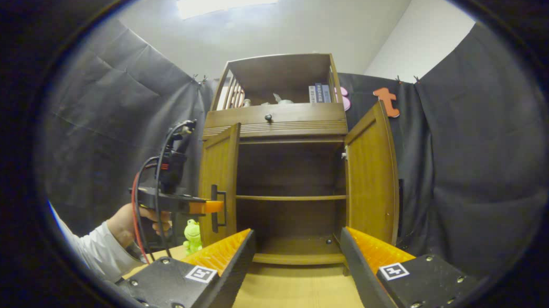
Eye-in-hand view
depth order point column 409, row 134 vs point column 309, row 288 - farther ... point column 409, row 134
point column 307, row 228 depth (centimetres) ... 80.6
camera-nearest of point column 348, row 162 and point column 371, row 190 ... point column 371, row 190
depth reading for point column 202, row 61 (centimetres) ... 196.1
